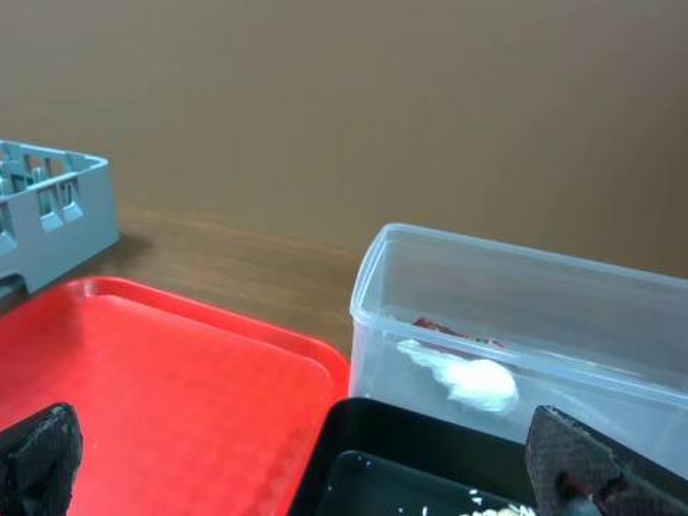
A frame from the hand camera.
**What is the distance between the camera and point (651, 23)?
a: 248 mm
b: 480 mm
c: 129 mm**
b

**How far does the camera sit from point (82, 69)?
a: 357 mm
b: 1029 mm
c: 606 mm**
c

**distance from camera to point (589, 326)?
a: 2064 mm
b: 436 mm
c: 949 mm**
b

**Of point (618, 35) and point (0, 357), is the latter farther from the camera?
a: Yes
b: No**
b

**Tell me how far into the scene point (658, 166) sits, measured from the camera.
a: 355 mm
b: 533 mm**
b

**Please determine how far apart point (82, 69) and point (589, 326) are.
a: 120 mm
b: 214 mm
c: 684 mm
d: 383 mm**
c

